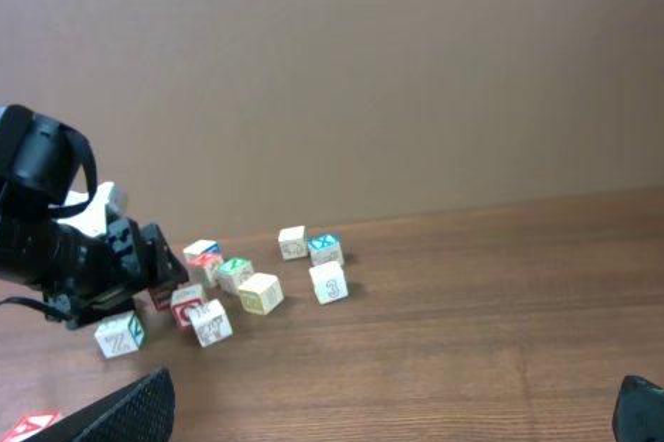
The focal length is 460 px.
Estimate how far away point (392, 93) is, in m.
0.575
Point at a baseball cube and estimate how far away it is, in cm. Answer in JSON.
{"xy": [262, 288], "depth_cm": 46.2}
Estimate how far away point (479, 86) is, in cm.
56.9
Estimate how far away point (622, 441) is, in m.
0.092
